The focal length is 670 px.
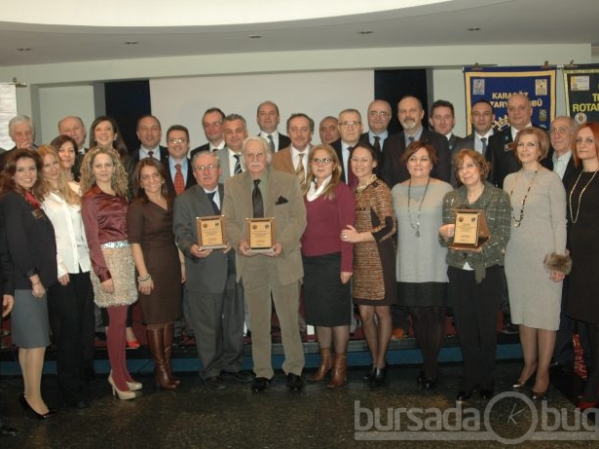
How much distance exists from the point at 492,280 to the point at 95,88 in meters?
7.81

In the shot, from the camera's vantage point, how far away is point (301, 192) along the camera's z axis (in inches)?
193

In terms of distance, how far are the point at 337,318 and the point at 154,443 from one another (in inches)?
61.3

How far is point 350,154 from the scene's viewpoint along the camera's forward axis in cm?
569

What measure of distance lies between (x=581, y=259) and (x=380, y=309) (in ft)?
4.65

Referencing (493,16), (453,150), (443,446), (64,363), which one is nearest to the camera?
(443,446)

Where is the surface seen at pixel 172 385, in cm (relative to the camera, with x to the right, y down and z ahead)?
(-96, 122, 509)

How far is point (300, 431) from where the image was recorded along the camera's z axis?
4.17 m

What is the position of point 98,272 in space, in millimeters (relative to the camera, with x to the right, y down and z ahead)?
(-1398, 333, 4679)

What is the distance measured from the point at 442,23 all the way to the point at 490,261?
420 centimetres

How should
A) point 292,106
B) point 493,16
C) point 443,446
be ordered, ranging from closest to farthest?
1. point 443,446
2. point 493,16
3. point 292,106

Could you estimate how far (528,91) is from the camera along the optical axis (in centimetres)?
800

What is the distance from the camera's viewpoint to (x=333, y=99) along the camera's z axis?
10.1 meters

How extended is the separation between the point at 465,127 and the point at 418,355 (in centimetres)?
554

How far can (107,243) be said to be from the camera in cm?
478

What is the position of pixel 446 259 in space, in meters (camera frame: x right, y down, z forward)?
(1.02, 0.24, 4.64)

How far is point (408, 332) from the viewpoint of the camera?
5676mm

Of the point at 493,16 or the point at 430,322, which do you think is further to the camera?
the point at 493,16

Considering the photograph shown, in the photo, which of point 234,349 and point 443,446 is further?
point 234,349

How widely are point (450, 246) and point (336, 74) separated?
6125 mm

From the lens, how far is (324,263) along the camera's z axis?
4.90m

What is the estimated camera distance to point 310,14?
7324 mm

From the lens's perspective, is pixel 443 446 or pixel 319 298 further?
pixel 319 298
